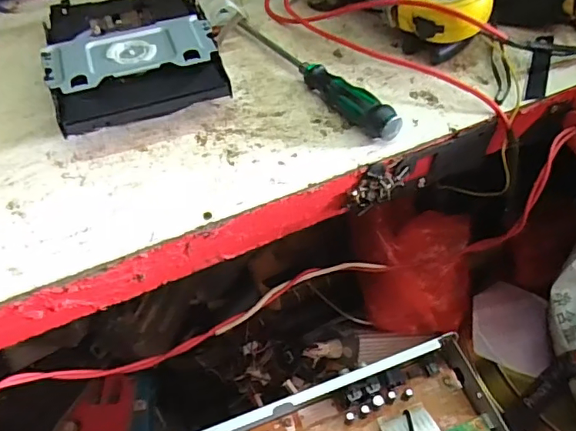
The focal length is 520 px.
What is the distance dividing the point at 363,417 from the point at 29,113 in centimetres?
35.6

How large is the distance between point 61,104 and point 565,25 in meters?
0.450

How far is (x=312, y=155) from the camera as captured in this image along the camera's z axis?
1.289 feet

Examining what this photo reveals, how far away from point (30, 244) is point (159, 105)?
0.135 m

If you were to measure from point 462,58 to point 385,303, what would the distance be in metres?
0.294

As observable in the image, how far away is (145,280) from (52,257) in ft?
0.204

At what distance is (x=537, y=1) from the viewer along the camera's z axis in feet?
1.533

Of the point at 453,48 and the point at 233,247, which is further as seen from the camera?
the point at 453,48

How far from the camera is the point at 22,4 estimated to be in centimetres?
53.9

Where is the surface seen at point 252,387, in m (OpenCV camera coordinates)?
(-0.047, 0.230, 0.694)

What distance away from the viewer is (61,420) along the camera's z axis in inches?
25.21

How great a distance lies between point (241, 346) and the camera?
2.270 feet

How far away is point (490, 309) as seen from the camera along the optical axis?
63.3 cm

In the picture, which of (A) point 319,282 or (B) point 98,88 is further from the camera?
(A) point 319,282

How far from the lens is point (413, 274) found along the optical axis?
1.973 feet

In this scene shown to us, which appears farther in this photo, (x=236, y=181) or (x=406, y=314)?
(x=406, y=314)

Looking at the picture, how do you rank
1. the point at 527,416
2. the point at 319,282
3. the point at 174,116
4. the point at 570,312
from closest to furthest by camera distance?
the point at 174,116 < the point at 570,312 < the point at 527,416 < the point at 319,282

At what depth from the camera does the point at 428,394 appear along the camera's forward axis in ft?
1.208

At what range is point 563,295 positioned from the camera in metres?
0.520

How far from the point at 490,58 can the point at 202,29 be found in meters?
0.251

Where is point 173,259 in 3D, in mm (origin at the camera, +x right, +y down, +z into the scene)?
(-80, 31, 365)

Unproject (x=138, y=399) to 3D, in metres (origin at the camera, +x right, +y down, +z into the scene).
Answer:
(-0.205, 0.252, 0.712)

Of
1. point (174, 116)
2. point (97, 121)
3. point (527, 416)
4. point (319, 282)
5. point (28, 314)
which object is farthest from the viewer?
point (319, 282)
